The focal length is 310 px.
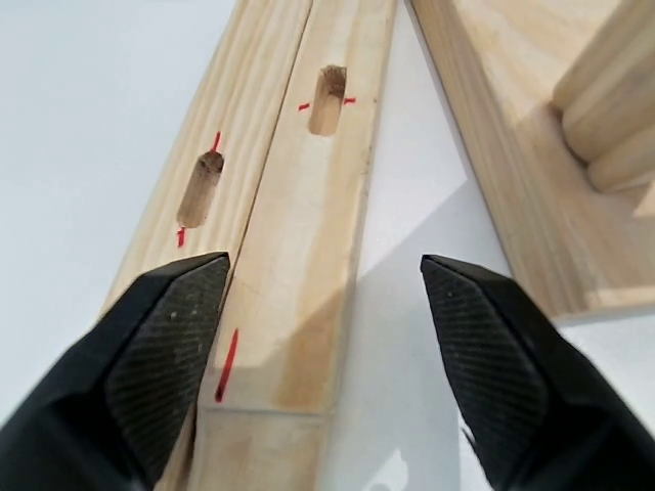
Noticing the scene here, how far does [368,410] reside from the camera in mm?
93

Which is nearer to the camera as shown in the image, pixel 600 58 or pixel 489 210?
pixel 600 58

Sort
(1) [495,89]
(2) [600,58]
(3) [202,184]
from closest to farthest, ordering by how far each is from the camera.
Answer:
(2) [600,58] → (1) [495,89] → (3) [202,184]

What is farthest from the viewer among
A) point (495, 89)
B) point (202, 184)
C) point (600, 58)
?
point (202, 184)

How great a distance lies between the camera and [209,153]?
12.7 cm

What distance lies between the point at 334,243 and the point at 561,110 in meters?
0.08

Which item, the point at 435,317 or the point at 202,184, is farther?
the point at 202,184

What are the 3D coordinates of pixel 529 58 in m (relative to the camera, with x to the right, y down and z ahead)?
(0.072, -0.068, 0.108)

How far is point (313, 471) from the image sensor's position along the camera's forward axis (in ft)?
0.27

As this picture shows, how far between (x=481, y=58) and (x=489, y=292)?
0.09 meters

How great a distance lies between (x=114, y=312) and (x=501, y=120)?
122mm

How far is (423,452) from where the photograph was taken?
0.09m

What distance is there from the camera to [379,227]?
0.12m

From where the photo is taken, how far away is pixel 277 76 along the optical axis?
139 millimetres

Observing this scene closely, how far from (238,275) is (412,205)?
0.228ft

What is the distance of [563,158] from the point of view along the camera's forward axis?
0.09m

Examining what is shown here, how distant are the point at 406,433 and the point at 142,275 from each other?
8.3cm

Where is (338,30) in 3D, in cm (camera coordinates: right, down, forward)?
(0.6, -10.3, 14.3)

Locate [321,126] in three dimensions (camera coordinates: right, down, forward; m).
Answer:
(-0.001, -0.054, 0.131)

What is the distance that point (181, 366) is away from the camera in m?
0.07

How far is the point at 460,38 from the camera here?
0.398ft

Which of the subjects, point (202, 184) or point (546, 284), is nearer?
point (546, 284)

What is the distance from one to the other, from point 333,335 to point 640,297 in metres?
0.08
